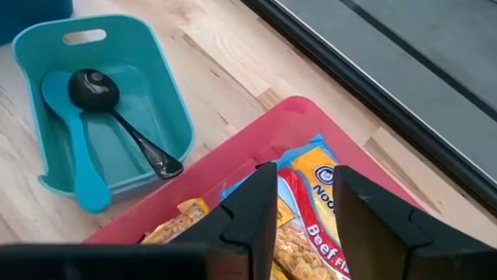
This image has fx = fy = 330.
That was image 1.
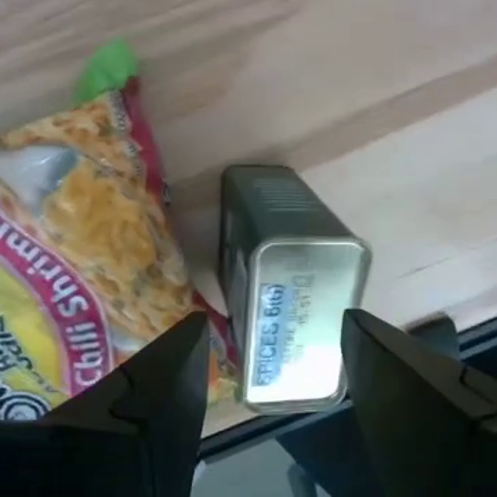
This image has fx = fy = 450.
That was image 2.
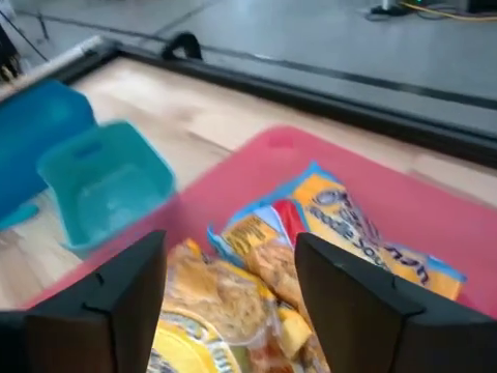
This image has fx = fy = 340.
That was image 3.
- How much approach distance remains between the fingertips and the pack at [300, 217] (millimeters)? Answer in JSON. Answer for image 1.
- {"value_mm": 107}
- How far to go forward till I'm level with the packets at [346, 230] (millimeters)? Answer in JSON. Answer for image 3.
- {"value_mm": 90}
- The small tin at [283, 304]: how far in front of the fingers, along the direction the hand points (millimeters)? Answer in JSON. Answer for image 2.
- {"value_mm": 16}
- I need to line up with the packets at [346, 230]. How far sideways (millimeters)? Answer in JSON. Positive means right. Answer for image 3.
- {"right_mm": 79}
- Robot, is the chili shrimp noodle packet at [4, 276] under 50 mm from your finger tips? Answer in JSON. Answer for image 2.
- {"value": false}
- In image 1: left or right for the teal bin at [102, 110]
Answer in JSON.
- {"value": "left"}
